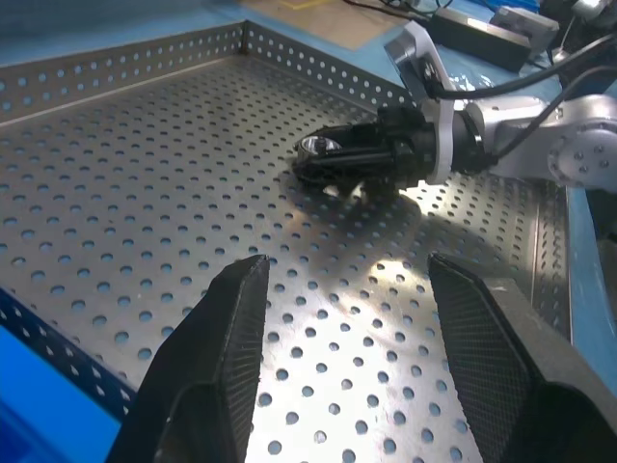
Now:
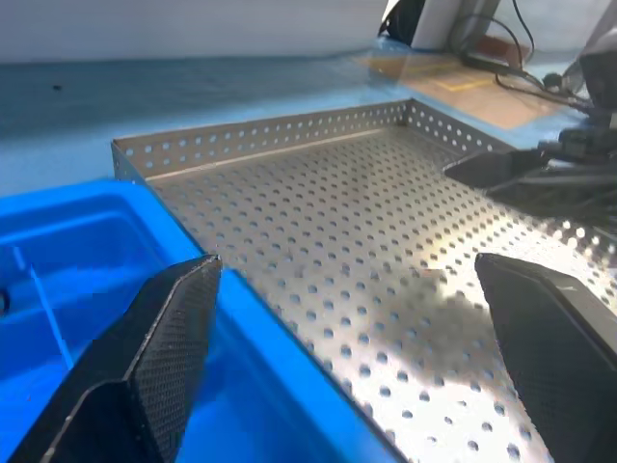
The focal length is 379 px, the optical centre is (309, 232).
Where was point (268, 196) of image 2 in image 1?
[76, 158]
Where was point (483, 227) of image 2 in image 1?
hidden
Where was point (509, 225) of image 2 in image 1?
hidden
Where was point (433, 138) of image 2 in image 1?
[277, 65]
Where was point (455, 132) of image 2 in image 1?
[298, 56]
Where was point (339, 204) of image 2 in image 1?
[170, 154]
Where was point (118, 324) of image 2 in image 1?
on the gripper
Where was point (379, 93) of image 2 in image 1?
[215, 16]
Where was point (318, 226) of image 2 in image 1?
[144, 185]
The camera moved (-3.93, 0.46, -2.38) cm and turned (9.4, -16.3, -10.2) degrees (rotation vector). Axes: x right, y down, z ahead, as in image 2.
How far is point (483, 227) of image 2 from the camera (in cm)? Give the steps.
In image 1: hidden, so can't triangulate
Depth by eye ≈ 34.9 cm
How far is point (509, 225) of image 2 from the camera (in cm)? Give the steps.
In image 1: hidden, so can't triangulate
Depth by eye ≈ 36.0 cm
